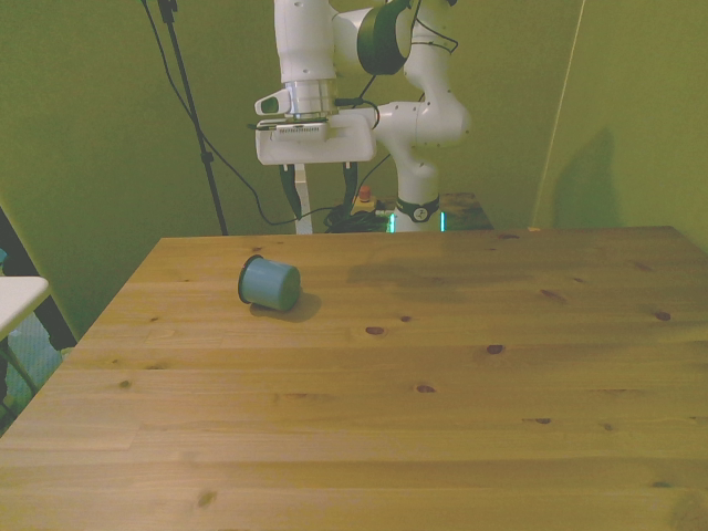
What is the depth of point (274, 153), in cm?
72.2
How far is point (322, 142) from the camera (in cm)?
69.7
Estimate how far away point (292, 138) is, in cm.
70.6
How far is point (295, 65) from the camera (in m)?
0.638
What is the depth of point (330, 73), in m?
0.656
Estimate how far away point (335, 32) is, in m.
0.673
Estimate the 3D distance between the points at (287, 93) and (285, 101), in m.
0.011
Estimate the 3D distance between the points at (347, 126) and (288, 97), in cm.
10.0
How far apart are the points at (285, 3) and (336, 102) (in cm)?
14.9
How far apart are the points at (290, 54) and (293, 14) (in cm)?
5.1
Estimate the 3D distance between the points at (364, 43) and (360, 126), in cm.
12.0
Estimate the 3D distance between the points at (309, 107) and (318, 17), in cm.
12.3
